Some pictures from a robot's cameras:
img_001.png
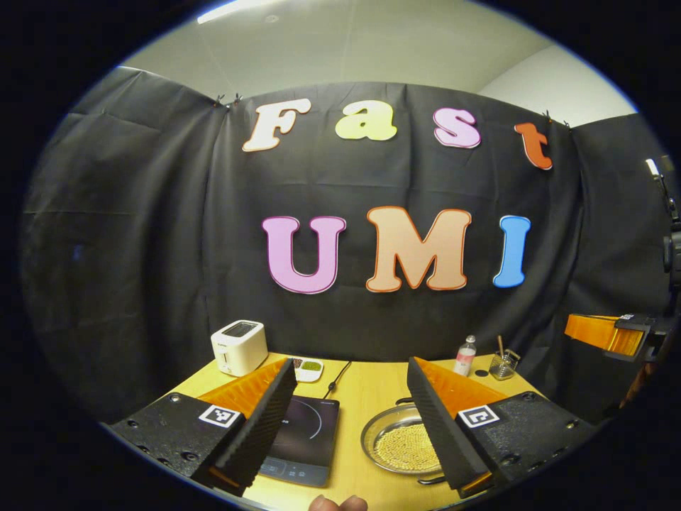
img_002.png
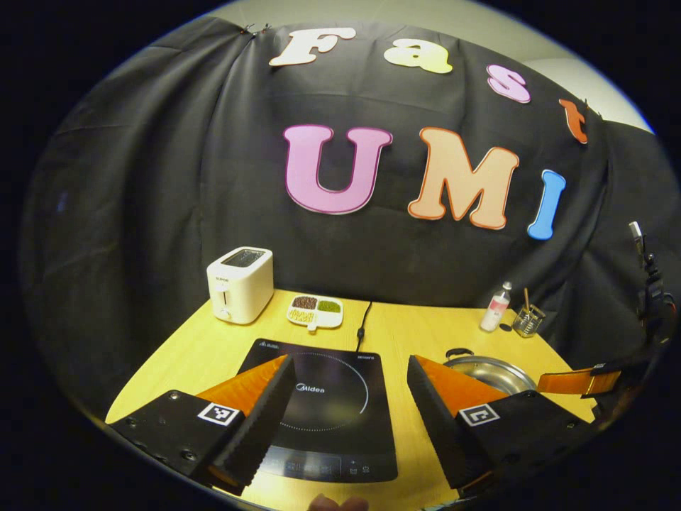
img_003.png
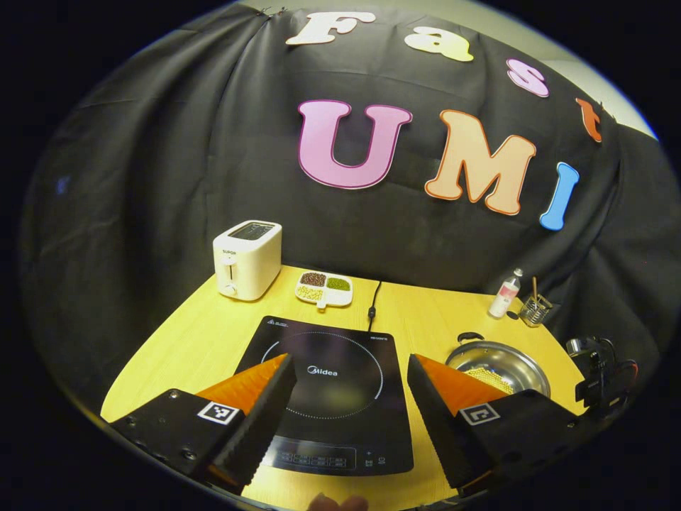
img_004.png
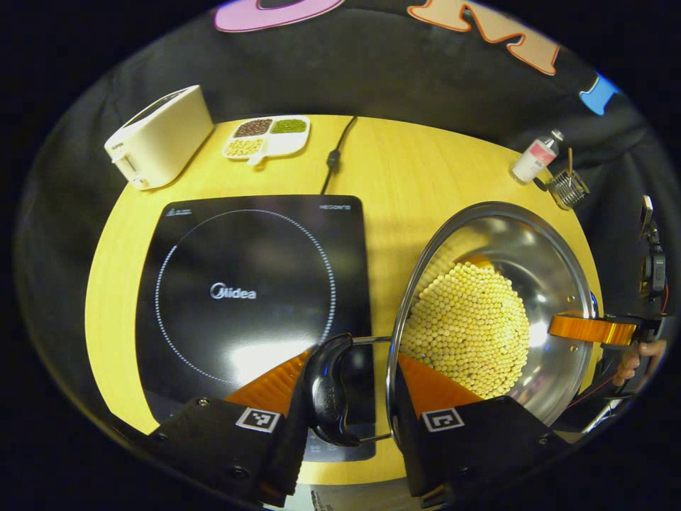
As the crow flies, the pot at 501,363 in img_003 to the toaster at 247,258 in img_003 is 62cm.
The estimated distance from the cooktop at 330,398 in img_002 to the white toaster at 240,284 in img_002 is 33cm.
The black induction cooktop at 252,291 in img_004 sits 19cm from the camera.
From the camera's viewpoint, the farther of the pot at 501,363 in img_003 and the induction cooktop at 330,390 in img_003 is the pot.
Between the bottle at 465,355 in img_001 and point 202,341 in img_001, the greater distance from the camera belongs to point 202,341 in img_001.
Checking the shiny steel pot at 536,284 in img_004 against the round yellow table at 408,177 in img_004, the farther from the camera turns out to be the round yellow table.
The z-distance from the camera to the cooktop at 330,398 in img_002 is 30cm.
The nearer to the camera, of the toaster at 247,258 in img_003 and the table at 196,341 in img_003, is the table.
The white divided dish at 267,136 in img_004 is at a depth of 35cm.
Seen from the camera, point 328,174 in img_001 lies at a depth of 73cm.
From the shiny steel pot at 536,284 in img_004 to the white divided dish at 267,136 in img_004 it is 49cm.
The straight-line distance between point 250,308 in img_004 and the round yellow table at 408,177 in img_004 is 32cm.
